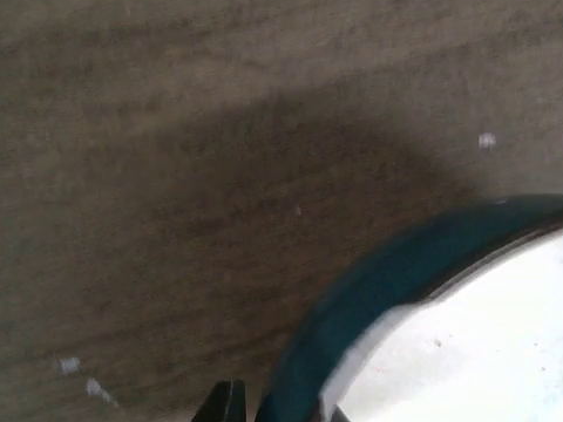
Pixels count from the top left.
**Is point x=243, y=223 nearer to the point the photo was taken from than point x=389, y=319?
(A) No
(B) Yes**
(A)

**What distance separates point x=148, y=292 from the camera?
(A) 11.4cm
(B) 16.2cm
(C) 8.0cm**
(A)

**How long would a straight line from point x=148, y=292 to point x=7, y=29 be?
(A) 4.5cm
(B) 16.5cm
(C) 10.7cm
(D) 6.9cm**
(D)

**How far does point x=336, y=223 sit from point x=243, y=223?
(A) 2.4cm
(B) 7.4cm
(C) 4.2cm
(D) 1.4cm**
(A)

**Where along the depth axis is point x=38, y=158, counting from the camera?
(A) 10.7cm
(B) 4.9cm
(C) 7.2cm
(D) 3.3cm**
(A)

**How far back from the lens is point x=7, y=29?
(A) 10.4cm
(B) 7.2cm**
(A)

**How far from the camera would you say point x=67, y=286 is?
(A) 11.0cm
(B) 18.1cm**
(A)

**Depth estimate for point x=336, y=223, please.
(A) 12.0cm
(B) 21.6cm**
(A)

